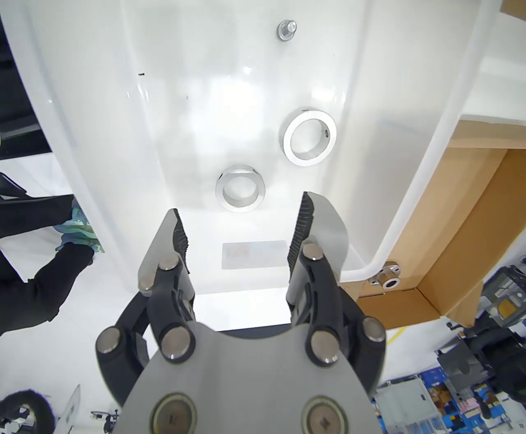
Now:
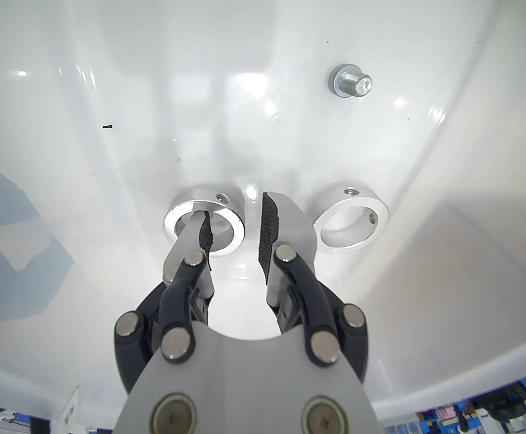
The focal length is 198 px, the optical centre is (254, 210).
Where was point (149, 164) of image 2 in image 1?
[166, 101]
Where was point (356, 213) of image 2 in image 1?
[316, 135]
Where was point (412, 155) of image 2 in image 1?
[343, 82]
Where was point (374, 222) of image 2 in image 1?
[328, 136]
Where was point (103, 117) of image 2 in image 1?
[136, 68]
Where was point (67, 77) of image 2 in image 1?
[115, 42]
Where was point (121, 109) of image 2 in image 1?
[149, 61]
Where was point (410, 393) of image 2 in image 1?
[373, 251]
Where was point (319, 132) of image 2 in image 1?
[276, 68]
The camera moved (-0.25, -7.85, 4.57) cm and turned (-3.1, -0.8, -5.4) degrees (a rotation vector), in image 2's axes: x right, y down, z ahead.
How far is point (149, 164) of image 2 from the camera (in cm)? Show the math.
Same point in image 1: (166, 101)
Lens distortion: small
With the camera's turn undone = (166, 101) rotated by (3.1, 0.8, 5.4) degrees = (178, 79)
Shift in y = 79 - 164 = -85 px
Pixels from centre = 79 - 210 = -131 px
Depth = (focal length × move down - pixels from centre × move ahead) / shift = (198 × (-7.85) - (-131) × 4.57) / (-85) = (-1554.3 - (-598.67)) / (-85) = -955.63 / (-85) = 11.2 cm
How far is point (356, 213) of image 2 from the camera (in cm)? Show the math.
Same point in image 1: (316, 135)
Lens distortion: small
With the camera's turn undone = (316, 135) rotated by (3.1, 0.8, 5.4) degrees = (328, 129)
Shift in y = 129 - 213 = -84 px
Pixels from centre = 129 - 210 = -81 px
Depth = (focal length × move down - pixels from centre × move ahead) / shift = (198 × (-7.85) - (-81) × 4.57) / (-84) = (-1554.3 - (-370.17)) / (-84) = -1184.13 / (-84) = 14.1 cm
